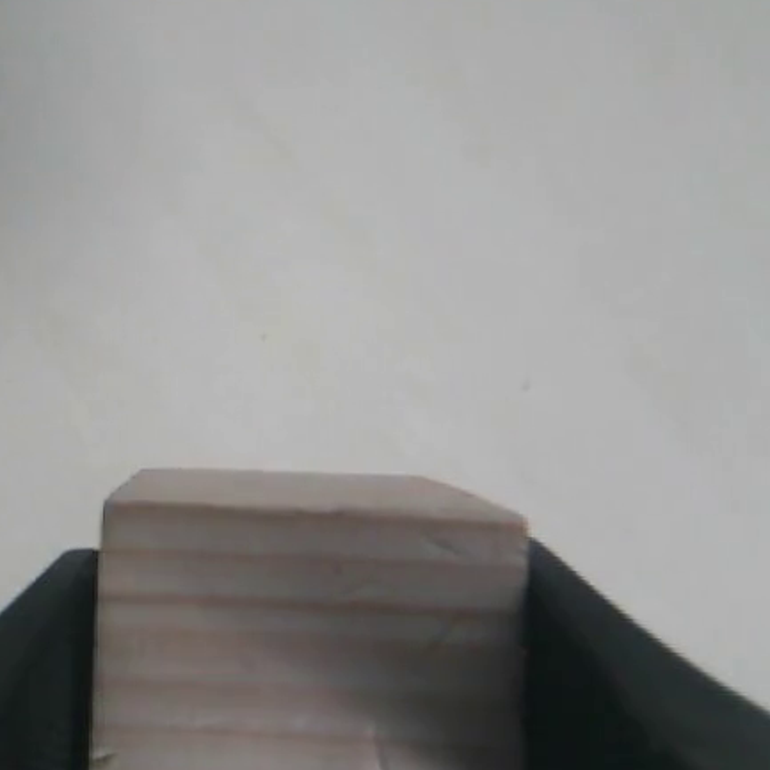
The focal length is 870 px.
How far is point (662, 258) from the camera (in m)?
0.26
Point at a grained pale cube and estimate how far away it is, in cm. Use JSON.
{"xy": [310, 632], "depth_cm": 9.6}
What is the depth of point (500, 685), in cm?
9.7
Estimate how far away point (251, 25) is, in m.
0.24
